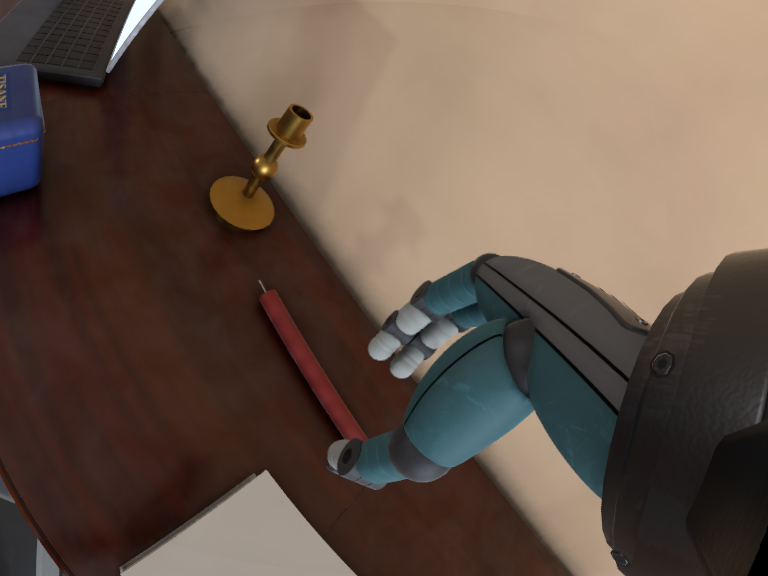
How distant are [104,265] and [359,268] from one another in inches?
12.10

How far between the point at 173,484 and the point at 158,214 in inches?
10.72

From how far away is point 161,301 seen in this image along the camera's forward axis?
298 millimetres

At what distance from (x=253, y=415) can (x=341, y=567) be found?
0.16m

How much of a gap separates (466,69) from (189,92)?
0.43m

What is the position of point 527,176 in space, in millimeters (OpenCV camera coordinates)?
(143, -111, 333)

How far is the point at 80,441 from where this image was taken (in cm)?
18.9

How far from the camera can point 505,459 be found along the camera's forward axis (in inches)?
17.93

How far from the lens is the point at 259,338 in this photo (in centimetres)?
35.3

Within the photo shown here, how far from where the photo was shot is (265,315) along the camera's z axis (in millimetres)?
373

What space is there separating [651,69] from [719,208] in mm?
147

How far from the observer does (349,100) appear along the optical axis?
15.82 inches

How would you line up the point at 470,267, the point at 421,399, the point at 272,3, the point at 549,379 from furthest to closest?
1. the point at 272,3
2. the point at 470,267
3. the point at 421,399
4. the point at 549,379

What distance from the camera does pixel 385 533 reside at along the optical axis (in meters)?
0.32

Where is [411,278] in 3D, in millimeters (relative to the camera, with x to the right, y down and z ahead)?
(33, -12, 441)

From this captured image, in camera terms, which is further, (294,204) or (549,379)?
(294,204)

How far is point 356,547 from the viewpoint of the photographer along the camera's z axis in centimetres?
29.0

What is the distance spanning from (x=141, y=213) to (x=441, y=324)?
340mm

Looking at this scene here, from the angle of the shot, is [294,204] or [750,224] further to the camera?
[294,204]

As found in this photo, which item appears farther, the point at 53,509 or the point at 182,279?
the point at 182,279

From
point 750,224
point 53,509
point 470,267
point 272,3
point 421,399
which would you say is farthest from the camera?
point 272,3

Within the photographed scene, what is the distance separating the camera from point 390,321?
0.537 feet

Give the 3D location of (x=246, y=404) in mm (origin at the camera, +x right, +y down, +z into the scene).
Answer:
(-126, 107, 306)
